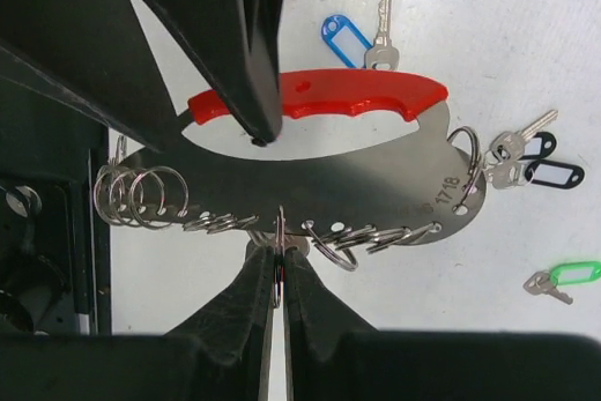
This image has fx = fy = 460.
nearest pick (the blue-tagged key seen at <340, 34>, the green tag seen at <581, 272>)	blue-tagged key
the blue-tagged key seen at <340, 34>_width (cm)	2
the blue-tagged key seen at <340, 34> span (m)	0.04
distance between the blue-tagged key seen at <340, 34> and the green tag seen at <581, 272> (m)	0.30
